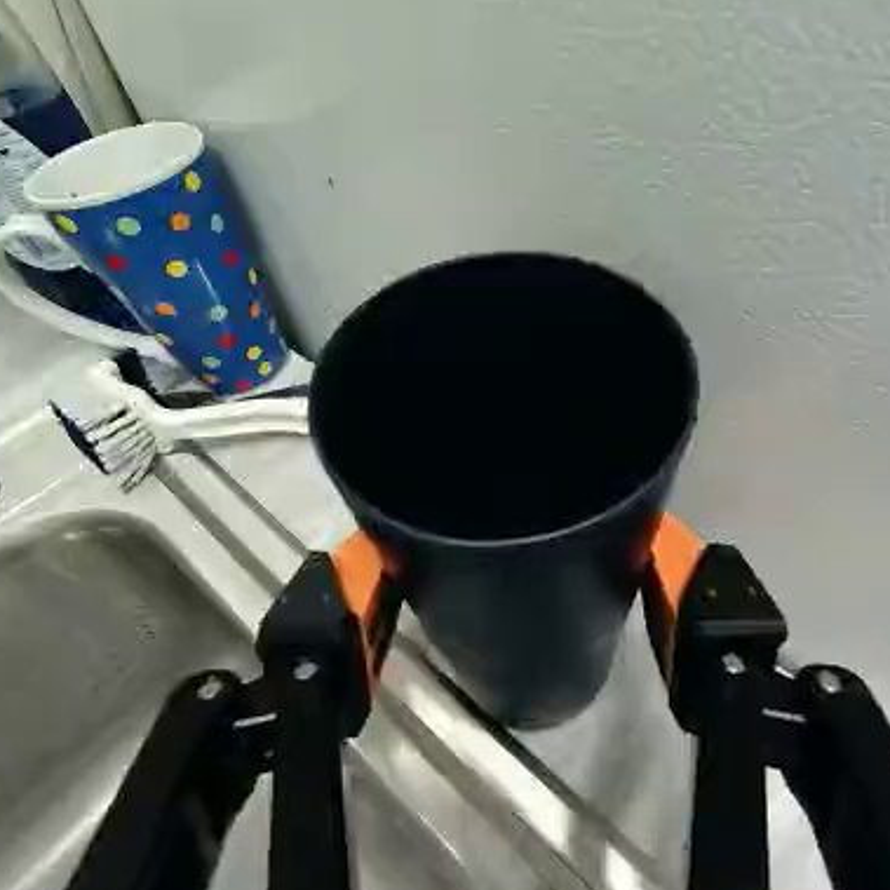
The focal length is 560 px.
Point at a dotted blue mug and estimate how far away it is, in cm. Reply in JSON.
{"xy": [135, 200], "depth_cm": 26.5}
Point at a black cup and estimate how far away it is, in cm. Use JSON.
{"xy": [506, 398], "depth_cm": 16.5}
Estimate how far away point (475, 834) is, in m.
0.208
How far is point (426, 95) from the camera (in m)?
0.176
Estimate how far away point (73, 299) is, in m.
0.363
